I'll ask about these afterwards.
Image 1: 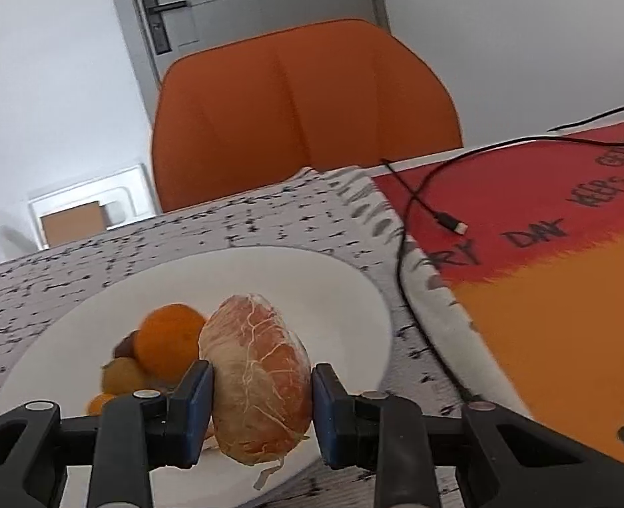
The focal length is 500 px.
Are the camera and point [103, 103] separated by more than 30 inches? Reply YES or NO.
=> YES
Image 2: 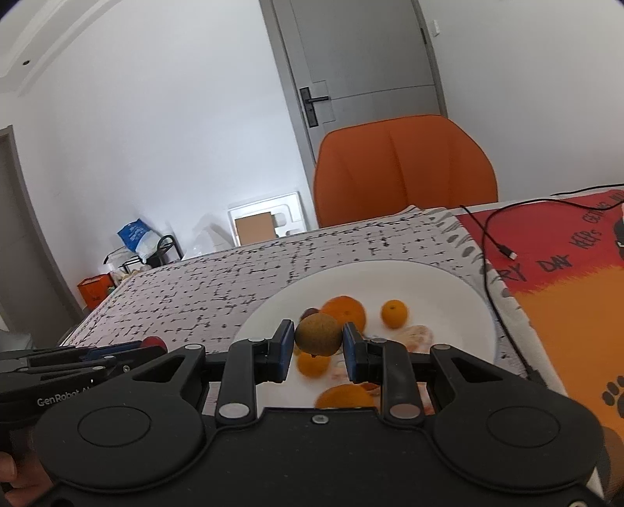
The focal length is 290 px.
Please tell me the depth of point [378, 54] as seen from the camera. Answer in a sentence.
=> The camera sees point [378, 54] at a depth of 51.0 inches.
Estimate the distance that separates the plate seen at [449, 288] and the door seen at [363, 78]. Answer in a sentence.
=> The door seen at [363, 78] lies at a distance from the plate seen at [449, 288] of about 60.0 inches.
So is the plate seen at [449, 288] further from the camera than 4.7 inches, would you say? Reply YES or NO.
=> YES
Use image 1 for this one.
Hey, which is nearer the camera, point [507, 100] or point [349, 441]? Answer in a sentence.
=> Of point [507, 100] and point [349, 441], the lower depth value goes to point [349, 441].
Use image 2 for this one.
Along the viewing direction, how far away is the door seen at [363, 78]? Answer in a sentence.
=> As far as I can tell, the door seen at [363, 78] is 53.8 inches from the camera.
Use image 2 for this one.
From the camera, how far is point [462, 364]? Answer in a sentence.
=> In camera coordinates, point [462, 364] has a depth of 3.1 inches.
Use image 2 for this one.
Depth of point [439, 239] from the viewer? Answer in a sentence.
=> The camera is separated from point [439, 239] by 14.3 inches.
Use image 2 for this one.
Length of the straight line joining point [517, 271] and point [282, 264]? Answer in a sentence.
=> Point [517, 271] and point [282, 264] are 12.2 inches apart.
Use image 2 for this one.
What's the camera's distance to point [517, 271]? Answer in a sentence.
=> The depth of point [517, 271] is 10.9 inches.
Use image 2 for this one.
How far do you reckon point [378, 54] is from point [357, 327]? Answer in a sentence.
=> Point [378, 54] and point [357, 327] sit about 63.6 inches from each other.
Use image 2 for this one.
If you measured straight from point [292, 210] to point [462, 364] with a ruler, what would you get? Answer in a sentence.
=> Taking depth into account, point [292, 210] and point [462, 364] are 66.3 inches apart.
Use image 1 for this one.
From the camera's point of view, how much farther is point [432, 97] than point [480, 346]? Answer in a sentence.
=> Taking point [480, 346] as the reference, point [432, 97] is farther away by 19.8 inches.
